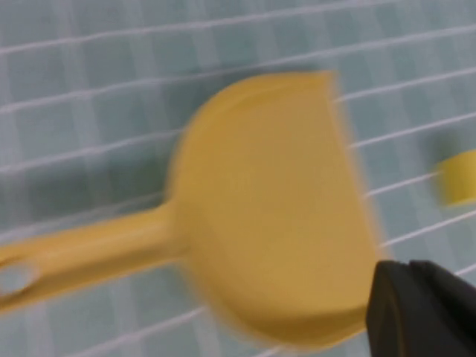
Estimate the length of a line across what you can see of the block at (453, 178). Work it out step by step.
True size ≈ 3.8 cm
Endpoints: (453, 156), (453, 204)
Size in the image = 204 − 156 = 48 px
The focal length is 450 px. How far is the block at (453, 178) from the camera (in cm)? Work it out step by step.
Distance = focal length × true size / size in the image = 450 × 3.8 / 48 = 35.6 cm
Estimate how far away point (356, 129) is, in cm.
36.8
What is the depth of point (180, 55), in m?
0.34
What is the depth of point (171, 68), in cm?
33.5
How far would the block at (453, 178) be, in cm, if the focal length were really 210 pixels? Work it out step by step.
Distance = focal length × true size / size in the image = 210 × 3.8 / 48 = 16.6 cm
